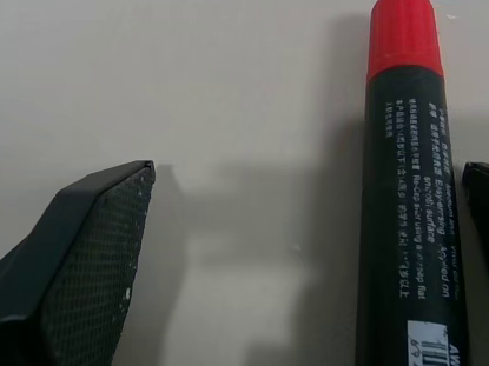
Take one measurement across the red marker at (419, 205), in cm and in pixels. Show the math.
Actual size ~ 1.7 cm
Edge pixels: (362, 205), (455, 205)
Size in the image = 455 - 362 = 93 px
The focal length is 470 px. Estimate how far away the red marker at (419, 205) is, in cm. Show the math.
Depth = focal length * actual size / size in the image = 470 * 1.7 / 93 = 8.6 cm
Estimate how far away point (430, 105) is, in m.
0.097
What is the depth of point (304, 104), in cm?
11.8
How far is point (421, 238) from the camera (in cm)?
7.8
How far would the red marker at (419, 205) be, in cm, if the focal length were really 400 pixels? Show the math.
Depth = focal length * actual size / size in the image = 400 * 1.7 / 93 = 7.3 cm
